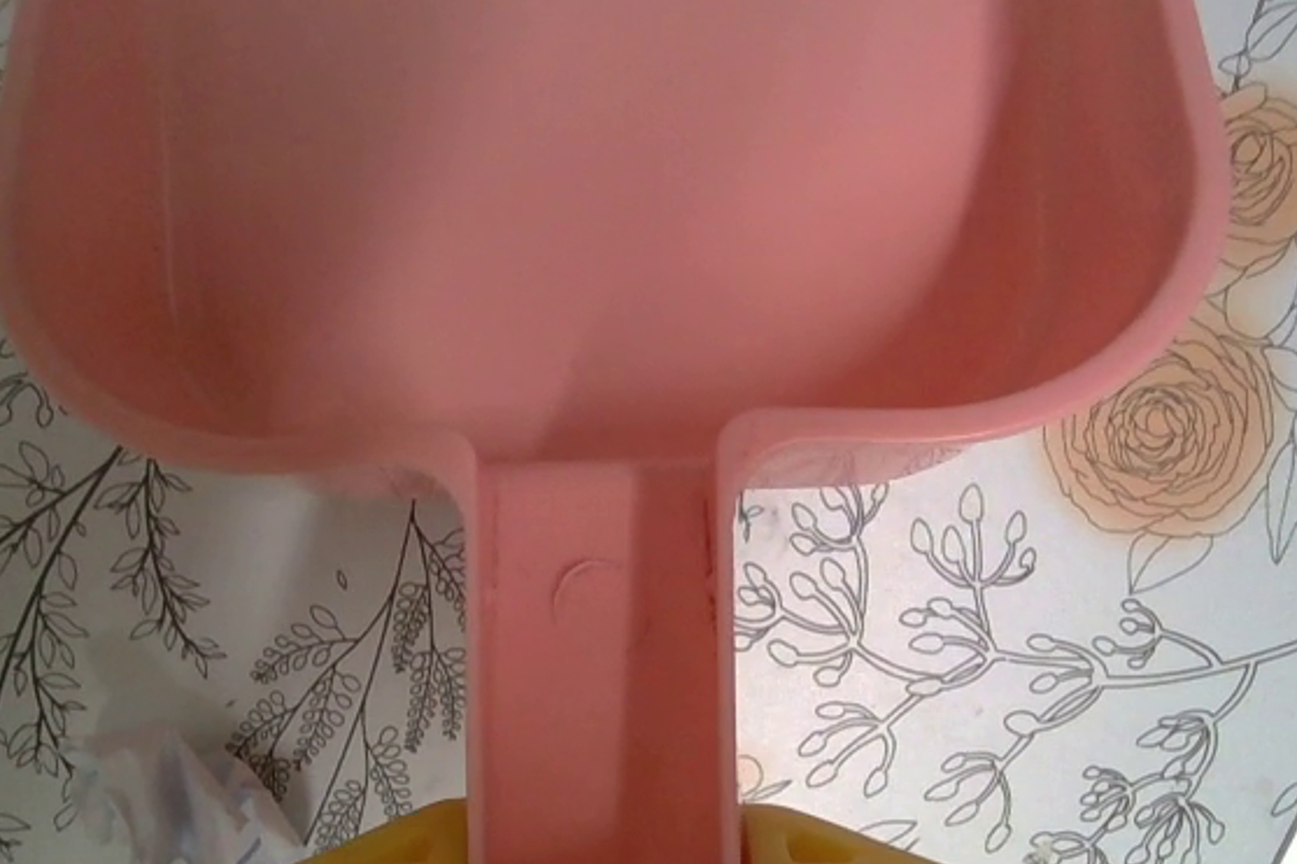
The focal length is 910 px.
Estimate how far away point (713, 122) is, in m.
0.129
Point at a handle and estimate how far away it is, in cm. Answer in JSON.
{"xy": [599, 727], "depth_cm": 8.6}
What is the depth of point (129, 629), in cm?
14.5
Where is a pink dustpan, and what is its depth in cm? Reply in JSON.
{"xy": [604, 243], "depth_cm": 12.8}
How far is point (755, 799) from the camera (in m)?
0.149
